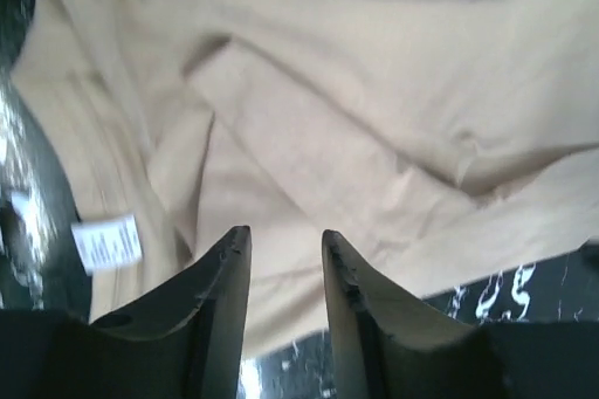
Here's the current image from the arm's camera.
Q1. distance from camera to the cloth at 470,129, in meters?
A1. 0.311 m

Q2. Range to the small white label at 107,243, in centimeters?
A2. 24.4 cm

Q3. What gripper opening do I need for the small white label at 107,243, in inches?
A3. 1.2 in

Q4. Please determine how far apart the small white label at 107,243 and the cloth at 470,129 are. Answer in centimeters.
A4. 24.2 cm

